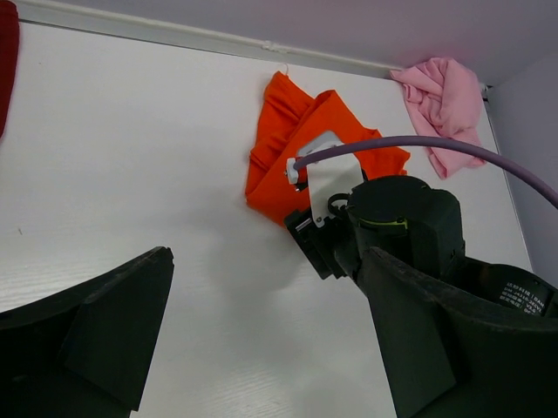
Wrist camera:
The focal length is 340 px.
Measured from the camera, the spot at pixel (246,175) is 17.9 in away.
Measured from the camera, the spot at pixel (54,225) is 13.8 in away.
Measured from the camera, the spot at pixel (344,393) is 17.3 in away.
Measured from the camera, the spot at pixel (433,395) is 3.2 in away.
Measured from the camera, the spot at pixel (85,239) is 14.1 in away.
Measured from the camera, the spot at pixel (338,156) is 11.5 in away.
